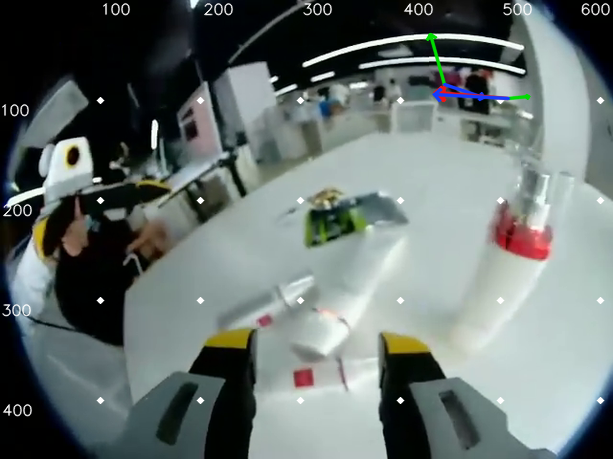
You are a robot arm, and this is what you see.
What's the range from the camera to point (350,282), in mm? 198
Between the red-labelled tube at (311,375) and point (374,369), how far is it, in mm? 48
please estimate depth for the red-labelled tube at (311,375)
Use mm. 128
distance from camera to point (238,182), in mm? 729
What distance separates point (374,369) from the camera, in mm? 129
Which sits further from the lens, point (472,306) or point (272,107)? point (272,107)
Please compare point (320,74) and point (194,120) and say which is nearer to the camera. point (194,120)
